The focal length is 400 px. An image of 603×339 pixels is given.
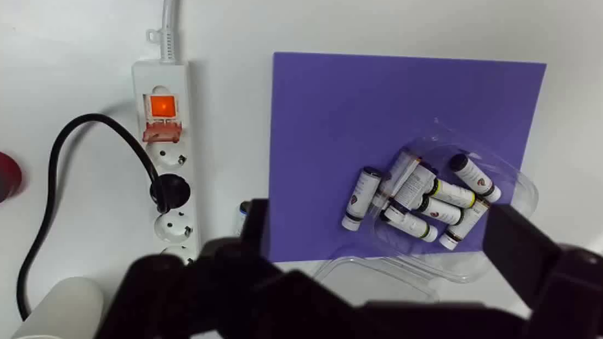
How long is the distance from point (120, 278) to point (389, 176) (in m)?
0.34

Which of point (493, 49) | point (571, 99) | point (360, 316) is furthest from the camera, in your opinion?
point (571, 99)

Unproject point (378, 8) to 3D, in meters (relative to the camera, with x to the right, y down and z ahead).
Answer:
(0.081, -0.168, 0.420)

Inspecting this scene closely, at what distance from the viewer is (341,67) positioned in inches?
17.12

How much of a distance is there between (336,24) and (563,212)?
426 millimetres

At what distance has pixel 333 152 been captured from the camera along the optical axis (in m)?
0.47

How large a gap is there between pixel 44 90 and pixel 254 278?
0.39 meters

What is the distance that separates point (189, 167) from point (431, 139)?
28.3cm

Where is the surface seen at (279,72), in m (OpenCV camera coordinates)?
(-0.024, -0.102, 0.425)

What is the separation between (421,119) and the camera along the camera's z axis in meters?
0.47

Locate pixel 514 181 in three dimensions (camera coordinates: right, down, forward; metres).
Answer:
(0.282, 0.016, 0.532)

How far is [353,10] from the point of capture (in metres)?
0.42

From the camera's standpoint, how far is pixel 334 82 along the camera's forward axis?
44.0 centimetres

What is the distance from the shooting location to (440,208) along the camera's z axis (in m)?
0.50

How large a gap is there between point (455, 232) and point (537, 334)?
47.2cm

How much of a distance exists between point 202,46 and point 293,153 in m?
0.15

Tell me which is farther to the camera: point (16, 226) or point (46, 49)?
point (16, 226)

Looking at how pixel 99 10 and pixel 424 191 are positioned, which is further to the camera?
pixel 424 191

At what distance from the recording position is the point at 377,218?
1.664 feet

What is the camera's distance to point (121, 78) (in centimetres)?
39.9

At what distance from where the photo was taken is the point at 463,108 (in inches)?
18.84

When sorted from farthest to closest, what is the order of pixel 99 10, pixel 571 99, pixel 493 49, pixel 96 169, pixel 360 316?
1. pixel 571 99
2. pixel 493 49
3. pixel 96 169
4. pixel 99 10
5. pixel 360 316
